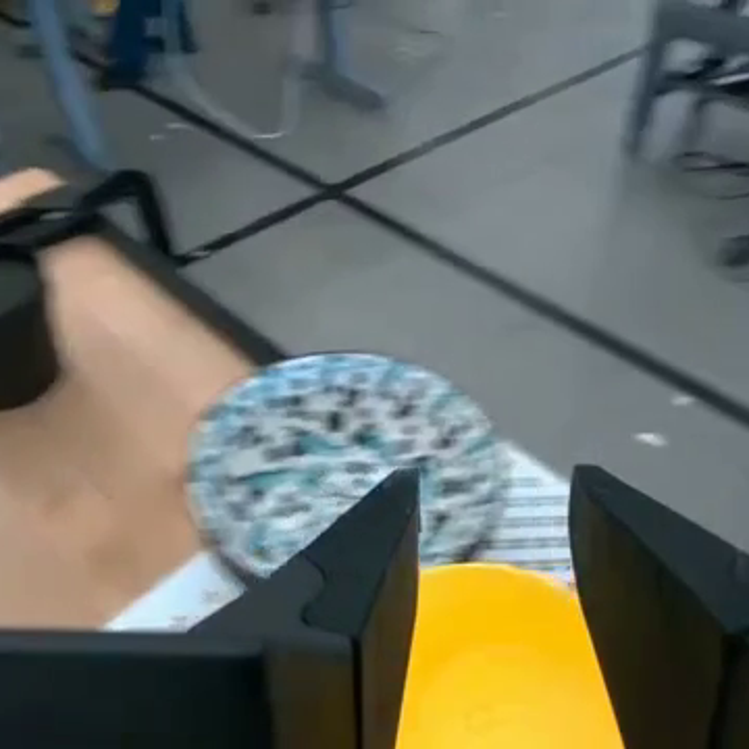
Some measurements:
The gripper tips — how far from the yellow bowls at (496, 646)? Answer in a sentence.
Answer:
From the end effector fingertips to the yellow bowls at (496, 646) it is 13.7 cm.
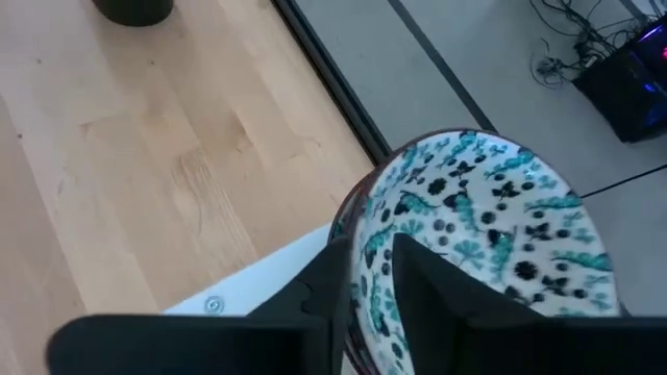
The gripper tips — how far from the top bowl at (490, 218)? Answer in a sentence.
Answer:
From the end effector fingertips to the top bowl at (490, 218) it is 9.2 cm.
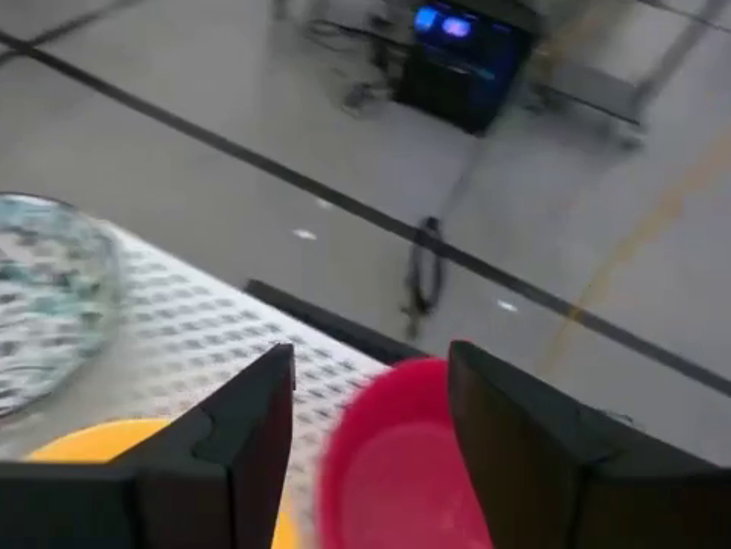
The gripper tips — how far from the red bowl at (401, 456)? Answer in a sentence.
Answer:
From the end effector fingertips to the red bowl at (401, 456) it is 14.6 cm.
